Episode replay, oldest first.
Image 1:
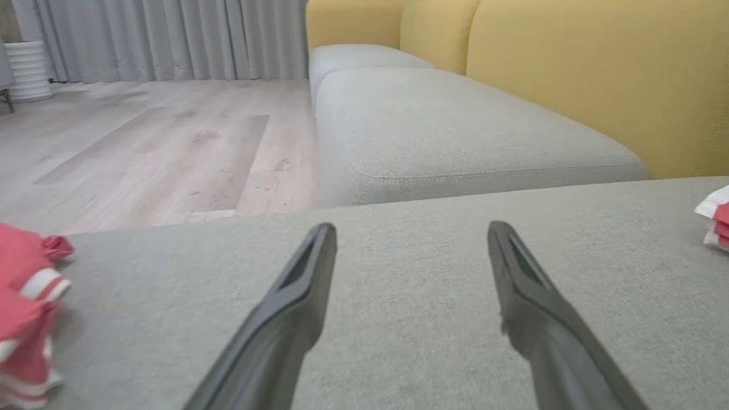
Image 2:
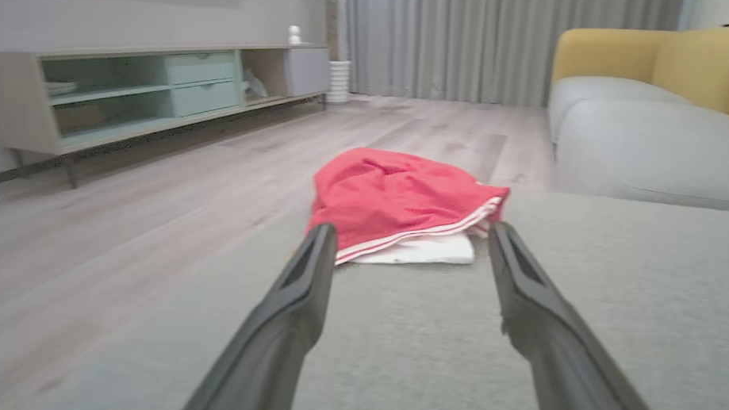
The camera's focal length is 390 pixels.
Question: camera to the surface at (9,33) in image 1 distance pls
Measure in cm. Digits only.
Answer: 256.0

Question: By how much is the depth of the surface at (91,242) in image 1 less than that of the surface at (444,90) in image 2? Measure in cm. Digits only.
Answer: 342.3

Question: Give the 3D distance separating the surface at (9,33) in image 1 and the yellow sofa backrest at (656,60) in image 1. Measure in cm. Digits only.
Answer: 344.3

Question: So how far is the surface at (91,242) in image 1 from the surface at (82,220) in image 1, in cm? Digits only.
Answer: 102.4

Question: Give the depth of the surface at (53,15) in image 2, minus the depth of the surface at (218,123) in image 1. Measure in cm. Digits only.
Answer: -43.7

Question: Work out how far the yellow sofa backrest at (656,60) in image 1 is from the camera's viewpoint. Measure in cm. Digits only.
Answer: 65.3

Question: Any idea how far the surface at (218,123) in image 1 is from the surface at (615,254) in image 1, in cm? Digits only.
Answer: 214.3

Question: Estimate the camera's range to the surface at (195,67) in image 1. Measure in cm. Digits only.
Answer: 339.8

